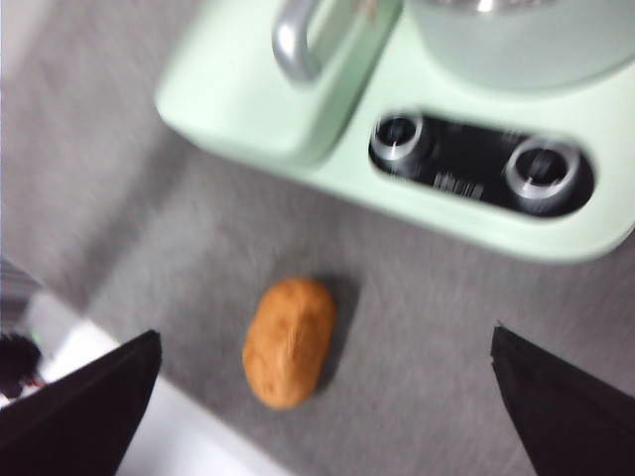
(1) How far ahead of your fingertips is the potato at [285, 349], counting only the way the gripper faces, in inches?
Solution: Approximately 5.7in.
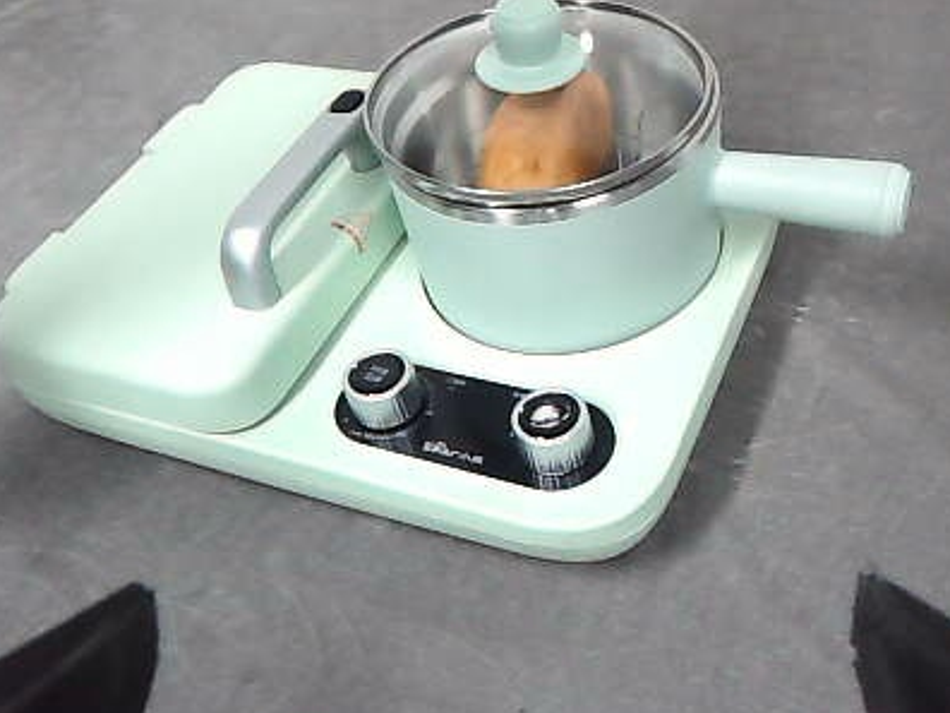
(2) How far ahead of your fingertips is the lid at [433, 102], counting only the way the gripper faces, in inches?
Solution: Approximately 16.0in.
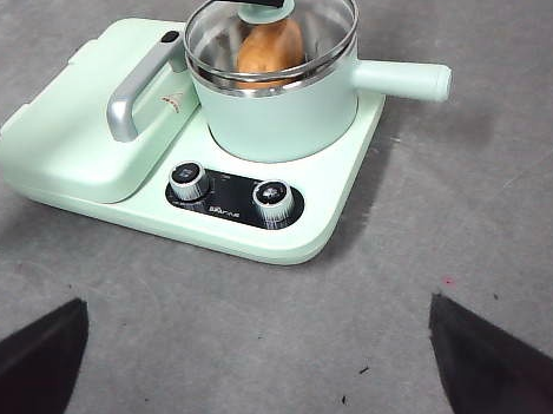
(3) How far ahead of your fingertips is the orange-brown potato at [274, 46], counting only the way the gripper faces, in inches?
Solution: Approximately 14.7in.
